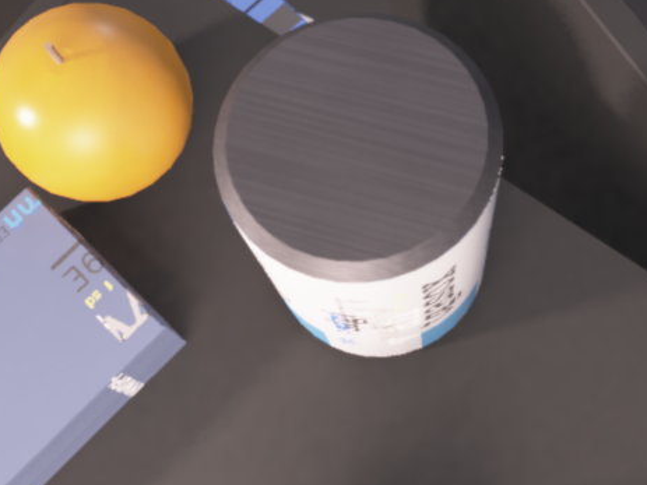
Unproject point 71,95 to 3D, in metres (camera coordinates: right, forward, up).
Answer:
(-0.080, 0.308, 0.047)

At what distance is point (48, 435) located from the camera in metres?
0.310

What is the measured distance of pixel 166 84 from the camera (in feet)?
1.057

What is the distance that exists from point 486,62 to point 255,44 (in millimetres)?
177

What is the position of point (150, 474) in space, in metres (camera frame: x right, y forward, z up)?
(-0.059, 0.332, -0.079)

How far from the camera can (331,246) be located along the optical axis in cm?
23.3

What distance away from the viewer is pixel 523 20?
0.430m

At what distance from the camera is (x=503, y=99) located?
1.704 ft

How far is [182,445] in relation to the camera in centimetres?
33.4

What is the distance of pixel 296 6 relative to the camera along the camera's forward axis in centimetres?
162.7

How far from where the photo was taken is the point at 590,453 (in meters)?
0.317

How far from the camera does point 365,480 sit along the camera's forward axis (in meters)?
0.323

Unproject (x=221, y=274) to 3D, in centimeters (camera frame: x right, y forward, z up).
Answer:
(-3.7, 35.0, -1.2)
